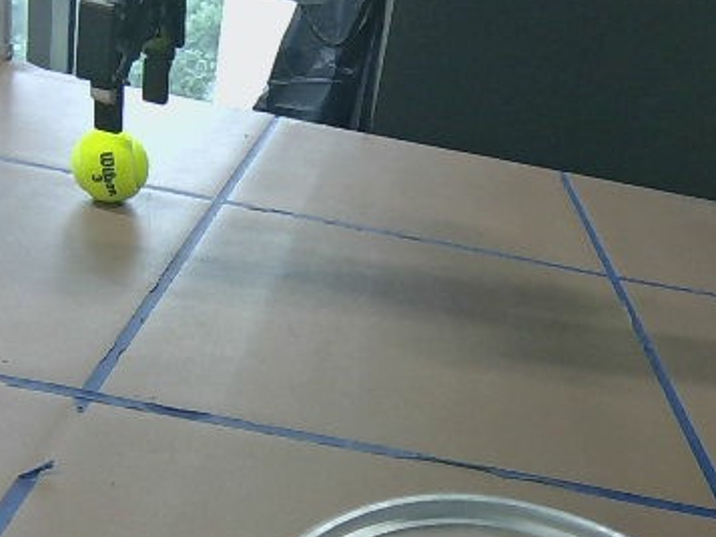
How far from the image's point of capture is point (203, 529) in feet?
1.506

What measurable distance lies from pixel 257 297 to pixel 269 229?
0.517 feet

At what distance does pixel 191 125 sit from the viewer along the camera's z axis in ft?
3.888

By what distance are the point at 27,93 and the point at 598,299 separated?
0.748 m

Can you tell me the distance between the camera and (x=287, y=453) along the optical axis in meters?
0.538

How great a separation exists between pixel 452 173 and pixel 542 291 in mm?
372

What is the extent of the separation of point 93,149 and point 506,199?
50.4cm

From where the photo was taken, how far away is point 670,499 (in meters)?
0.565

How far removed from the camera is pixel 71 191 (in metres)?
0.883

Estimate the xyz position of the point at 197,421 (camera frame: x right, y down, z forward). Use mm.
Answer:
(-95, 91, 551)

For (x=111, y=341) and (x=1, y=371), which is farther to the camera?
(x=111, y=341)

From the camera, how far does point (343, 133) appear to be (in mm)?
1287

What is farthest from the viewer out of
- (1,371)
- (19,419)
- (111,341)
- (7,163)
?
(7,163)

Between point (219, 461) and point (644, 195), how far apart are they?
918mm

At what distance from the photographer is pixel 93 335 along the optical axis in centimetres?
62.8

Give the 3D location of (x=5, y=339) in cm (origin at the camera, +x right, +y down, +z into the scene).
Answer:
(-22.7, 4.6, 60.2)

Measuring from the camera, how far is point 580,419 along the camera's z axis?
0.640 m

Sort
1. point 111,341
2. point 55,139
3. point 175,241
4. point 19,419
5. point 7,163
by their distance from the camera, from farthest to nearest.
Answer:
point 55,139 → point 7,163 → point 175,241 → point 111,341 → point 19,419

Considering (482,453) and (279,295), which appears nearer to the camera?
(482,453)

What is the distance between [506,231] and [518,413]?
0.407 m

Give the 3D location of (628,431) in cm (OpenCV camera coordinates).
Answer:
(18.7, 11.3, 63.7)

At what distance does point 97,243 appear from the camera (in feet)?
2.549
